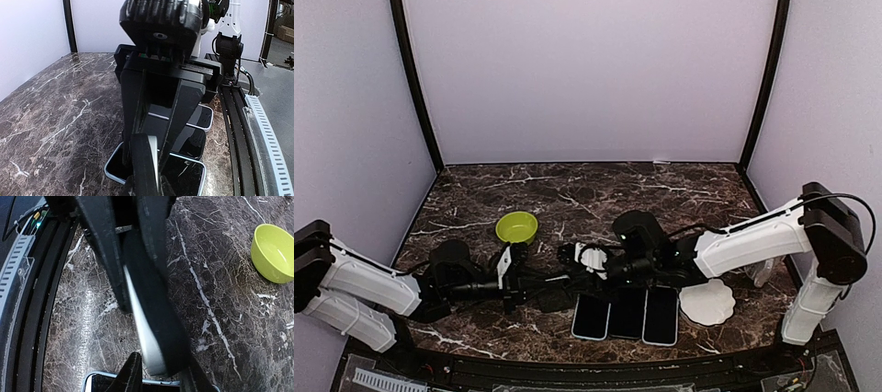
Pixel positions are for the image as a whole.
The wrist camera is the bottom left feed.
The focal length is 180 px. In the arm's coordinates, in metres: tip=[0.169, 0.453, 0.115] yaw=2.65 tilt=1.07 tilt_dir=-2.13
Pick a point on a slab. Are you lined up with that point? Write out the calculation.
Slab: at (154, 315)
Going straight down, the gripper lands at: (161, 359)
Error right in the image ≈ -0.008 m
Error up in the image ≈ 0.011 m
Image right, in the arm's axes = (cos(yaw), sin(yaw)) = (cos(2.65), sin(2.65)) = (-0.882, 0.472)
Image up, in the arm's axes = (-sin(yaw), cos(yaw)) = (-0.472, -0.882)
Move = error right · image right + error up · image up = -0.008 · (-0.882, 0.472) + 0.011 · (-0.472, -0.882) = (0.002, -0.013) m
Goal = tip + move = (0.169, 0.453) + (0.002, -0.013) = (0.171, 0.440) m
Length of the move = √(0.002² + (-0.013)²) = 0.013 m
Lined up (within 0.02 m)? 0.013 < 0.02, so yes
